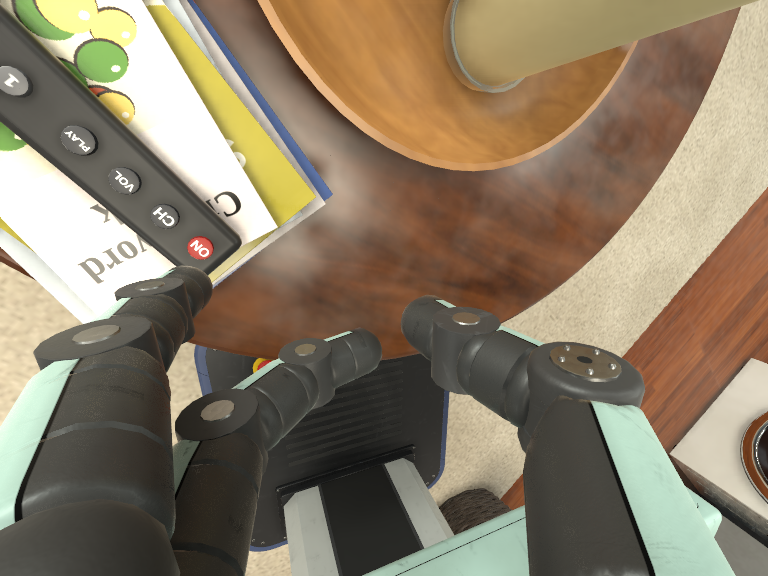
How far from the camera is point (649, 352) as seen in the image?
1500 millimetres

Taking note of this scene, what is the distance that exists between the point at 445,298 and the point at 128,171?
29.9 centimetres

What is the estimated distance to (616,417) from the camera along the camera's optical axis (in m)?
0.07

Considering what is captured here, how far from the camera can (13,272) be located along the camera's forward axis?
62.9 cm

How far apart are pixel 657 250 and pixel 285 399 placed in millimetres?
1610

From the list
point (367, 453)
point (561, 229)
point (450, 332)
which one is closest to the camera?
point (450, 332)

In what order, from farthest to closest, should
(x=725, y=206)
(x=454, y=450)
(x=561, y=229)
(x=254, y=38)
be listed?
(x=725, y=206) → (x=454, y=450) → (x=561, y=229) → (x=254, y=38)

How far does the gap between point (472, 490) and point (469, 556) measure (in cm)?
121.8

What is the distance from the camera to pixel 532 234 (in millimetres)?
403

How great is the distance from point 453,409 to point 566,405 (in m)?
1.17

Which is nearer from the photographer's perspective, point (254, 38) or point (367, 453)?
point (254, 38)

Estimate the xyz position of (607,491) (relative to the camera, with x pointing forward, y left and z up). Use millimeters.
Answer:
(56, -37, -33)

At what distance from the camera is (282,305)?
320mm

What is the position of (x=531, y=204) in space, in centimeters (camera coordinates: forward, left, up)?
(38.9, -16.8, 9.5)

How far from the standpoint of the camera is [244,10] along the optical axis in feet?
0.80

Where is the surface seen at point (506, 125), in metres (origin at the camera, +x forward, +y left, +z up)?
(0.321, -0.115, 0.153)

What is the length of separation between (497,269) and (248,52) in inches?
12.44

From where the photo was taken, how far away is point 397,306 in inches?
14.41

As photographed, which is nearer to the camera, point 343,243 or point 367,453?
point 343,243

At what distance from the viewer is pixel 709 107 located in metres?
1.16

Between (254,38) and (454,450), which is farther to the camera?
(454,450)

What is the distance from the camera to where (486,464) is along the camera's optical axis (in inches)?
52.12

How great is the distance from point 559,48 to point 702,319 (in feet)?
6.39
